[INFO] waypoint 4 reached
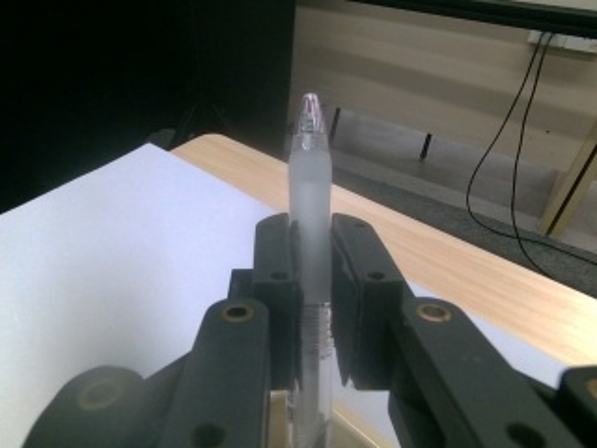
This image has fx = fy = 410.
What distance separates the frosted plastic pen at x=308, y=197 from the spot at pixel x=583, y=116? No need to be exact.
1.4 meters

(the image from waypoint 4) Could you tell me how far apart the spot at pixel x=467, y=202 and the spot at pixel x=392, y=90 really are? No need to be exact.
0.5 meters

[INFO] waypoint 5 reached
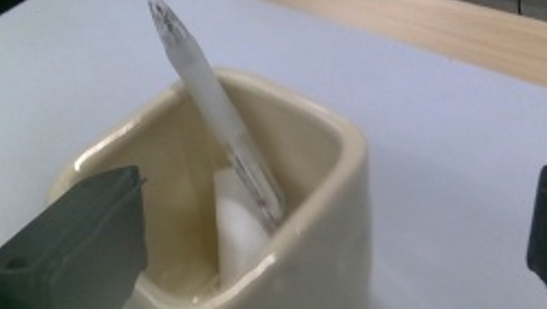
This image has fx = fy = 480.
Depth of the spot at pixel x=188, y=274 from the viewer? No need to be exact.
0.2 meters

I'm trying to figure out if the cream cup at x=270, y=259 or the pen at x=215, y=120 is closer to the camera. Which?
the cream cup

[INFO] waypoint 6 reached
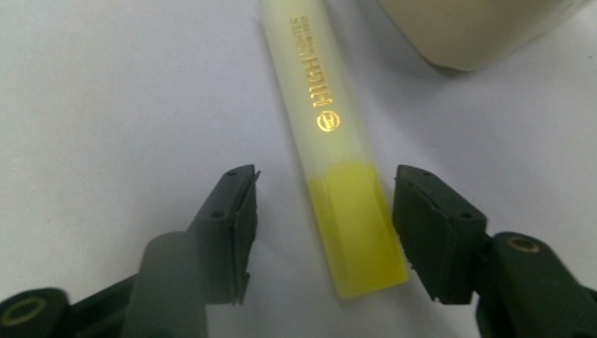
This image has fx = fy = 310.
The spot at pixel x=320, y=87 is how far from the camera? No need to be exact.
0.1 meters

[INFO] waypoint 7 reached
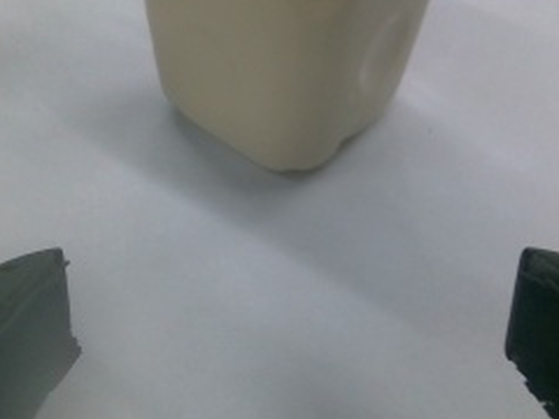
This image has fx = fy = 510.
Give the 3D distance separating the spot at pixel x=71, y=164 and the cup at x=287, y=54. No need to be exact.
0.1 meters

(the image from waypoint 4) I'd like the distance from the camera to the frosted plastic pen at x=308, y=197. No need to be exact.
0.1 meters

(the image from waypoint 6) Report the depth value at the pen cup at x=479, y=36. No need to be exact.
0.1 meters

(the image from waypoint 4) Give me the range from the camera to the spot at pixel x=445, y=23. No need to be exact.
1.2 meters

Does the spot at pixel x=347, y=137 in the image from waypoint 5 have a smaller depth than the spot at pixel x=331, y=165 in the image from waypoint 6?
no

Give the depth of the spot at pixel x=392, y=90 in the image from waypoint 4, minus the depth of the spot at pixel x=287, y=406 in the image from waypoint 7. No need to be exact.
1.3 meters

